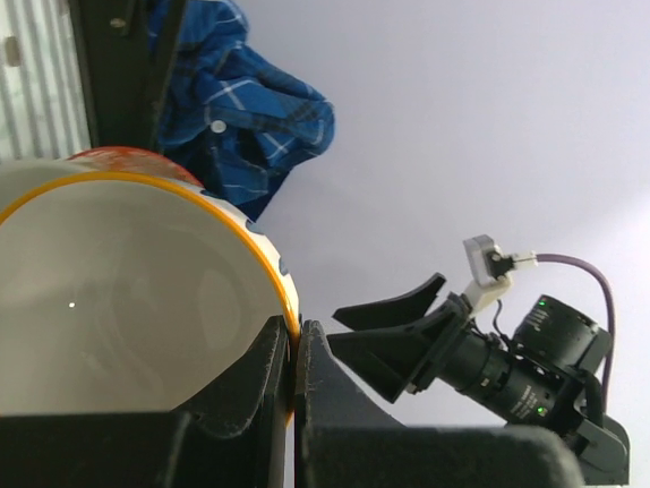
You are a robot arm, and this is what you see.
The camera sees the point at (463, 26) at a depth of 560 mm.
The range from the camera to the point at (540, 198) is 615 mm.
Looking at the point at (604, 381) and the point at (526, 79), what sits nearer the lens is the point at (604, 381).
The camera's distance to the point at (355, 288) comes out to 648 mm.
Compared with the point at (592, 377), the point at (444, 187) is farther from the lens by 224 mm.
